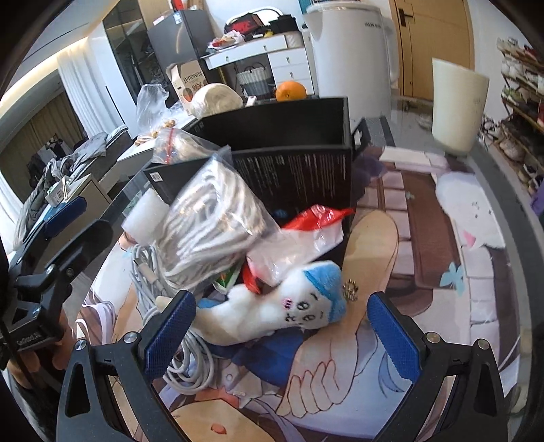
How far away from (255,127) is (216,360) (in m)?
0.234

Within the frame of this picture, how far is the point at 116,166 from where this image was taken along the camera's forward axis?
4.238 ft

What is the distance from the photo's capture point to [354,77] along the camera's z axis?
0.834ft

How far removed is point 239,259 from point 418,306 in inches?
4.79

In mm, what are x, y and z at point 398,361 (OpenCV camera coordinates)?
(48, 52, 65)

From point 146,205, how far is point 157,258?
0.040 m

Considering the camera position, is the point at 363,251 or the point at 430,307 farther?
the point at 363,251

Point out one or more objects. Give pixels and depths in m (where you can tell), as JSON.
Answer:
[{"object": "red-and-clear plastic bag", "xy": [306, 231]}, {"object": "blue cap", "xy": [334, 286], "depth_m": 0.097}, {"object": "black box", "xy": [299, 170], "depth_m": 0.123}]

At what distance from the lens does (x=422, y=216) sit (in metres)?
0.152

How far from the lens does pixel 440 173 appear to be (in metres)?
0.180

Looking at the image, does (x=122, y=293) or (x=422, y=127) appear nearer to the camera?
(x=122, y=293)

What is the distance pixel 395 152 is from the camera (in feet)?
0.710

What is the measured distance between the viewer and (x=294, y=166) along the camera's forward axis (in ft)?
0.399

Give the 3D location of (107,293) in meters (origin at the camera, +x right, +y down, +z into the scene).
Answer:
(-0.199, 0.066, 0.169)

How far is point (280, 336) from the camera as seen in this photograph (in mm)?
120

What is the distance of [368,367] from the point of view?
9.6 centimetres

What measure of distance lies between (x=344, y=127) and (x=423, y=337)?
13.0 cm

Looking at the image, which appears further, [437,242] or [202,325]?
[437,242]
